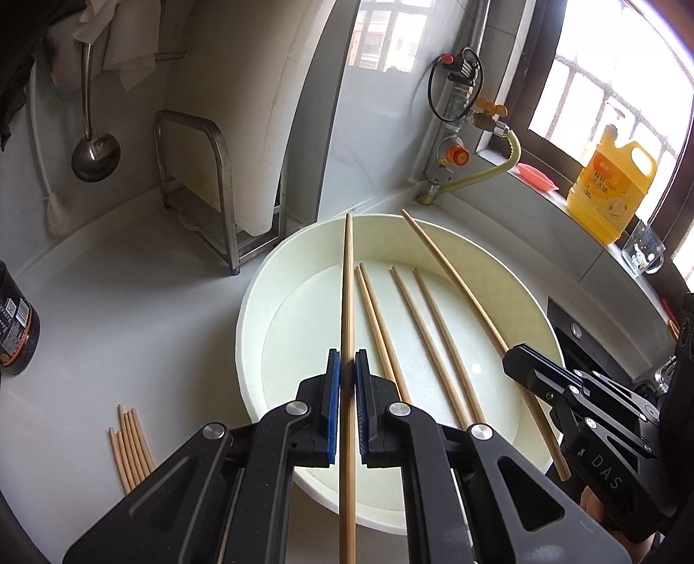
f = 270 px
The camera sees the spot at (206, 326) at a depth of 23.8 centimetres.
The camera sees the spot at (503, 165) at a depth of 35.3 centimetres.
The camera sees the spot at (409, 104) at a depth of 29.4 centimetres.
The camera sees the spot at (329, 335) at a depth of 23.3 centimetres.
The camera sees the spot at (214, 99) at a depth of 17.8 centimetres.
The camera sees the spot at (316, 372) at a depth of 20.7 centimetres.
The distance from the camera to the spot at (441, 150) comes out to 37.6 centimetres.
